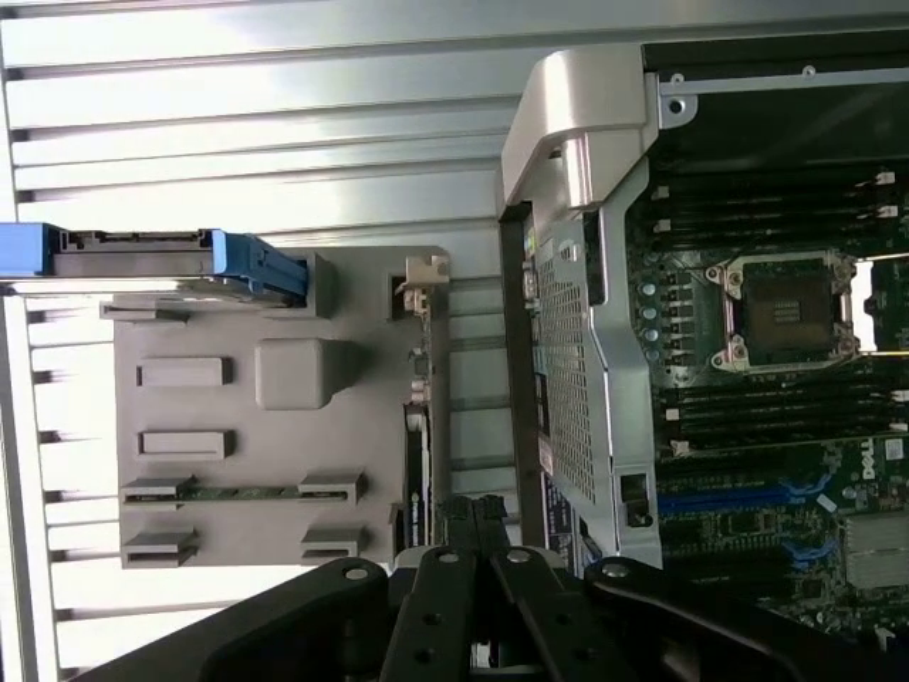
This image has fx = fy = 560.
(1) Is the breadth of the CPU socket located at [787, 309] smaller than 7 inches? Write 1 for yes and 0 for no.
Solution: 1
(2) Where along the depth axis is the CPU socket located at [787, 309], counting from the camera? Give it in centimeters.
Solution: 35.3 centimeters
